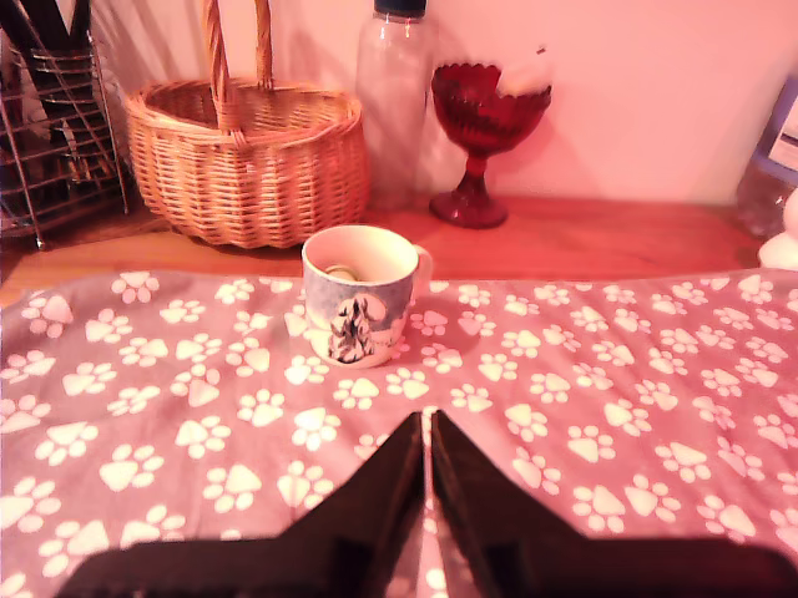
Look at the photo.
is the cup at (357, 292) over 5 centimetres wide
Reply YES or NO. YES
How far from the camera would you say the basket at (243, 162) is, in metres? About 0.468 metres
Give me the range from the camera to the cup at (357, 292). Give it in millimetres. About 374 millimetres
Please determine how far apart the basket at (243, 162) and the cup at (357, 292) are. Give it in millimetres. About 177 millimetres
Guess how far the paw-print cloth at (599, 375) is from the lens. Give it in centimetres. About 43.9 centimetres
